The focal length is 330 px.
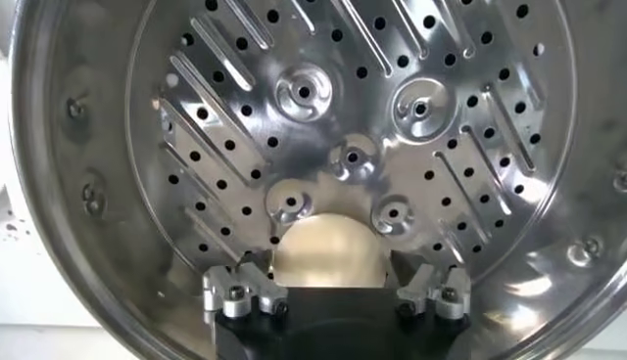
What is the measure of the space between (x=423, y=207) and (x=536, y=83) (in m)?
0.100

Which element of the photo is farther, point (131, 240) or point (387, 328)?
point (131, 240)

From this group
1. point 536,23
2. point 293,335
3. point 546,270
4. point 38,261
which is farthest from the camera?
point 38,261

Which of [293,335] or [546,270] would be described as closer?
[293,335]

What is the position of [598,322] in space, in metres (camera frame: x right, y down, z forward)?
(0.154, 0.076, 0.177)

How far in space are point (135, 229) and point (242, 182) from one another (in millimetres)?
69

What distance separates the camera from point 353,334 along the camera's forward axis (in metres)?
0.134

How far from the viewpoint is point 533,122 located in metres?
0.199

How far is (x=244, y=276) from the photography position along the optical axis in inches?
6.43

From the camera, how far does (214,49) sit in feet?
0.591

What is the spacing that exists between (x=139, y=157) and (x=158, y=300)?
0.279ft

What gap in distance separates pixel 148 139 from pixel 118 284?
83mm

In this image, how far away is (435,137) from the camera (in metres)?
0.203

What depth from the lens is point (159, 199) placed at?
20.9 centimetres

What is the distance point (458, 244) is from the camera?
0.233 m

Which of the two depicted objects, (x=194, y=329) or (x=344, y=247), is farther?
(x=344, y=247)

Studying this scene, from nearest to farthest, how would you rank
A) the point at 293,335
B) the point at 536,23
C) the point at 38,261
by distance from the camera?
the point at 293,335 → the point at 536,23 → the point at 38,261

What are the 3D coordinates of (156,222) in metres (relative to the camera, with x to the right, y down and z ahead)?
(-0.105, 0.025, 0.212)

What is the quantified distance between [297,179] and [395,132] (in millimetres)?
69

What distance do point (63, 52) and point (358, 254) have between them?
19.3 cm

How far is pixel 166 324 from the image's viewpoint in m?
0.178

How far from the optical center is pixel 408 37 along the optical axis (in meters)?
0.180

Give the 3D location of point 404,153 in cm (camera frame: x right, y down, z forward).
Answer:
(5.5, -2.0, 20.7)
